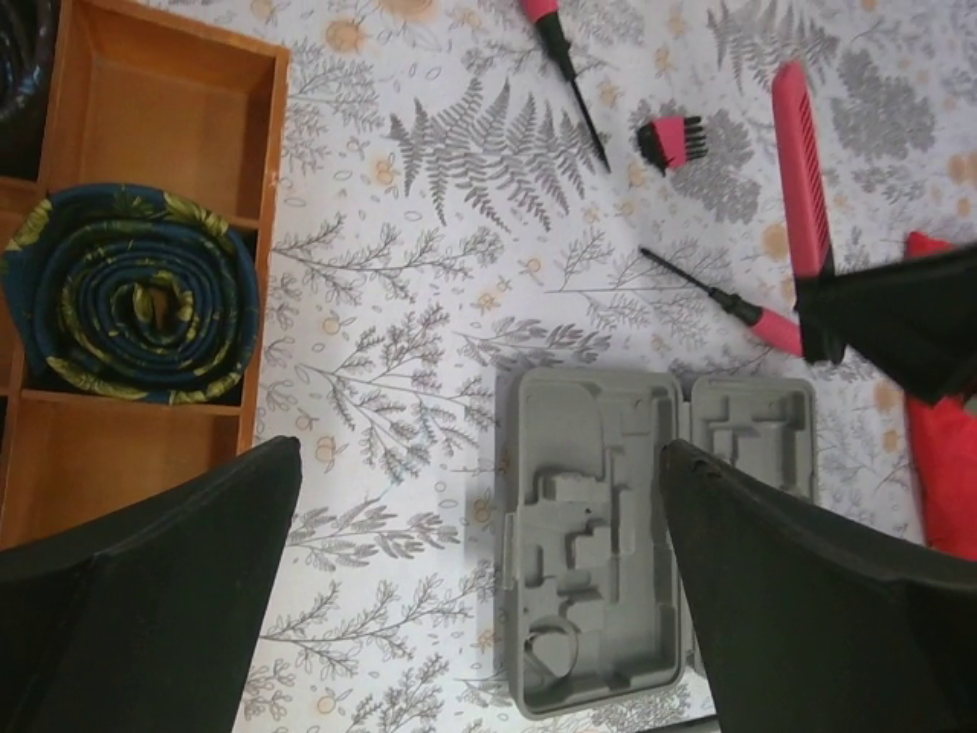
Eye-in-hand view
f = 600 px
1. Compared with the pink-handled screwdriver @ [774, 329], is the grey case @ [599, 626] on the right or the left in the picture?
left
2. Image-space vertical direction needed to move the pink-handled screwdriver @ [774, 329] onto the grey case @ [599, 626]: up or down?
down
